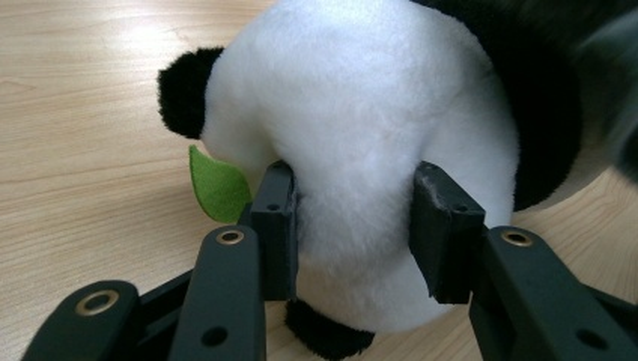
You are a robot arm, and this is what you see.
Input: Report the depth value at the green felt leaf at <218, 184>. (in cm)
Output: 12.4cm or so.
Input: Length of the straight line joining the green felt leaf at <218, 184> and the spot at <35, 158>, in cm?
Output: Straight line: 10.0cm.
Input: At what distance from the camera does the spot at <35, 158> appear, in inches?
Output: Depth: 6.0in.
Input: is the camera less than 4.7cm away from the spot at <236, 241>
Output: no
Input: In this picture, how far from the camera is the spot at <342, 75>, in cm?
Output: Somewhere near 9.9cm.
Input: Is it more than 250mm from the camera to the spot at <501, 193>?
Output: no
